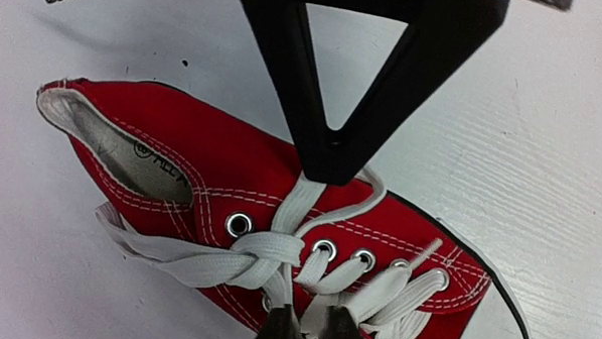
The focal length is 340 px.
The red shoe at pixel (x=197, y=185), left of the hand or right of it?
Left, no doubt.
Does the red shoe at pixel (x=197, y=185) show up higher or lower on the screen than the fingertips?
In the photo, the red shoe at pixel (x=197, y=185) appears higher than the fingertips.
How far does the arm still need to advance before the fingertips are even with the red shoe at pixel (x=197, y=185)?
About 38 millimetres, forward only.
